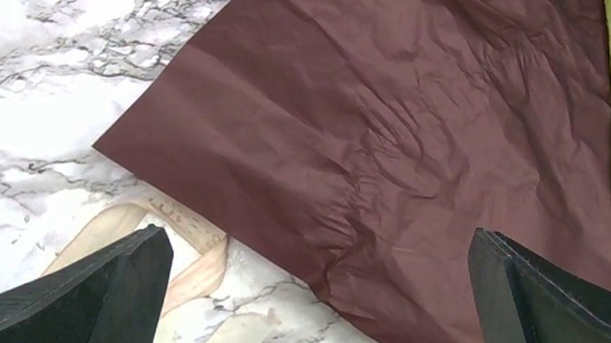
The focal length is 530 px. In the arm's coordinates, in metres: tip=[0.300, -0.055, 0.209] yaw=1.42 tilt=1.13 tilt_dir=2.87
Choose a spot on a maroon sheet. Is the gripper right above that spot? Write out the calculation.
Maroon sheet: pixel (397, 94)
Spot straight below the gripper: (256, 278)
Offset right in the image ≈ 0.092 m
Offset up in the image ≈ 0.127 m
Image right, in the arm's axes = (cos(yaw), sin(yaw)) = (cos(1.42), sin(1.42)) = (0.150, 0.989)
Image up, in the arm's axes = (-sin(yaw), cos(yaw)) = (-0.989, 0.150)
Move = offset right · image right + offset up · image up = 0.092 · (0.150, 0.989) + 0.127 · (-0.989, 0.150) = (-0.112, 0.110) m
Target = tip + move = (0.300, -0.055) + (-0.112, 0.110) = (0.188, 0.055) m
Length of the move = √((-0.112)² + 0.110²) = 0.157 m
Lined up (within 0.02 m)? 0.157 ≥ 0.02, so no
